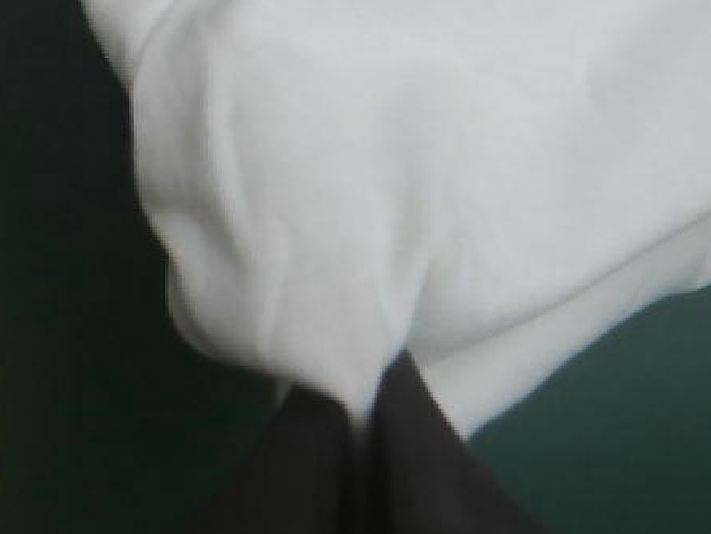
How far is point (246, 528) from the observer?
74mm

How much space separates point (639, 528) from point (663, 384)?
0.039 meters

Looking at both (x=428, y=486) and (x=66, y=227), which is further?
(x=66, y=227)

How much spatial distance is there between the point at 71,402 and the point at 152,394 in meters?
0.020

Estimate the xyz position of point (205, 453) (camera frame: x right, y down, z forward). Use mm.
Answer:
(-38, 47, 208)

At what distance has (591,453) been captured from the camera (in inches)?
8.72

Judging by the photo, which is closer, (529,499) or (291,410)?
(291,410)

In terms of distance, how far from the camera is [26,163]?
20.0cm

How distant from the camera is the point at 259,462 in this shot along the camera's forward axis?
0.284 ft

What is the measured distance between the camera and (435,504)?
0.079 m

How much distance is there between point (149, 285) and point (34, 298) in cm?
2.8

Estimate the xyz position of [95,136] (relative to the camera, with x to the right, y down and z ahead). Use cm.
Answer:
(-6.7, -3.4, 20.3)

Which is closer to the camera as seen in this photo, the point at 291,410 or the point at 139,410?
the point at 291,410

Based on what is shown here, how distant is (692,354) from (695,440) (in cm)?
2.4

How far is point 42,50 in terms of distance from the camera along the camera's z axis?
7.91 inches

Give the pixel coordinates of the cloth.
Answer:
[492,95]

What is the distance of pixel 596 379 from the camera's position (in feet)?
0.726

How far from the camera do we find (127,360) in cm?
20.3
